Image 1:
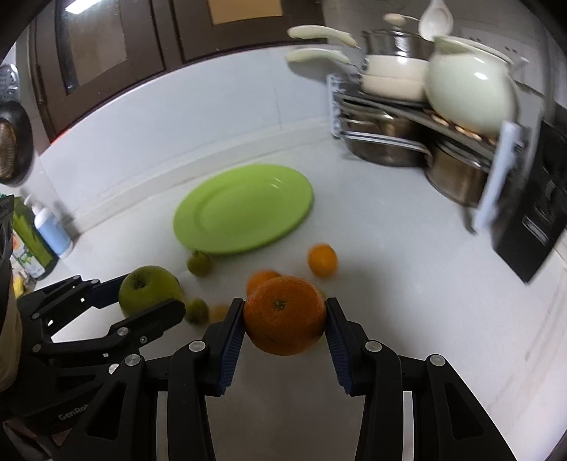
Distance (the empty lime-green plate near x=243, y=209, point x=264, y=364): 23.3 cm
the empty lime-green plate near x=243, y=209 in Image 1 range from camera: 34.6 cm
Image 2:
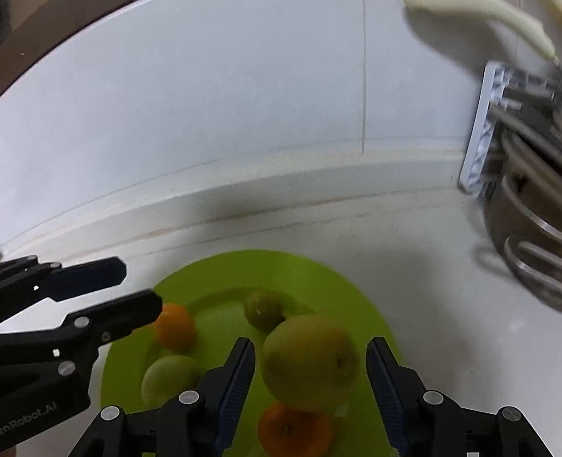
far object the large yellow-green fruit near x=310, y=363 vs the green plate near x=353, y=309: the green plate
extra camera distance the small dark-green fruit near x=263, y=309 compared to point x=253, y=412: 3.4 cm
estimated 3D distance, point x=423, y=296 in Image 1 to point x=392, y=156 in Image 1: 28.5 cm
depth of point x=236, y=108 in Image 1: 42.9 cm
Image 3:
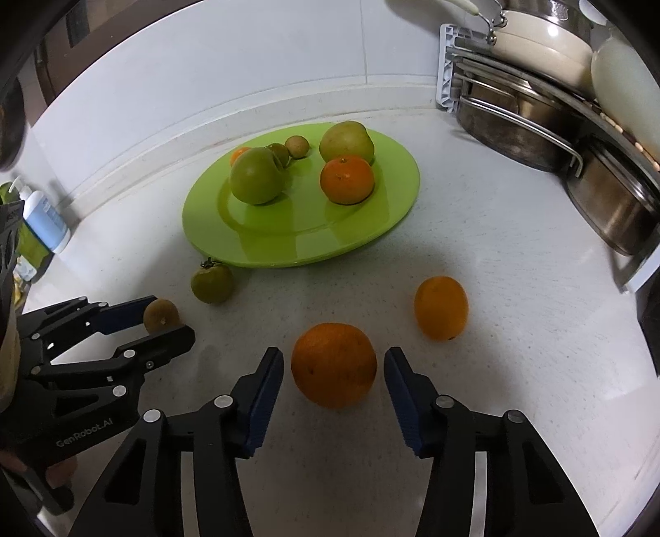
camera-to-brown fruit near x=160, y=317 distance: 14.0 cm
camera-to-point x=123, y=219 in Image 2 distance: 29.1 cm
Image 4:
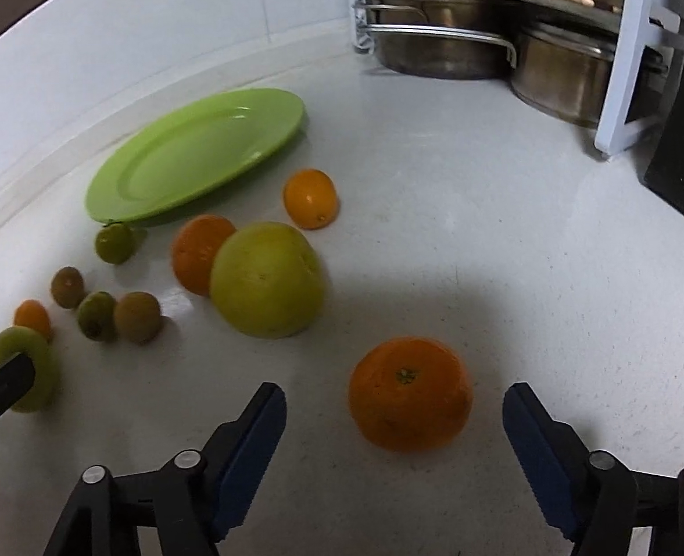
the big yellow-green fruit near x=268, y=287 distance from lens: 13.3 cm
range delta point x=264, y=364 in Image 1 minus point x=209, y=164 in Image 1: -29.6 cm
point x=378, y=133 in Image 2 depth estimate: 27.1 cm
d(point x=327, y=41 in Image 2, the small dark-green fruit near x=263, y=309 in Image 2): 22.8 cm
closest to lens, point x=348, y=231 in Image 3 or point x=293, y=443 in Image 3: point x=293, y=443 in Image 3
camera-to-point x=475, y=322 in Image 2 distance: 17.6 cm
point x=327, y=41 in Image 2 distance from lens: 20.5 cm
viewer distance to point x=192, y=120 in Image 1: 41.0 cm
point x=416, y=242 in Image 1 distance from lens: 25.3 cm
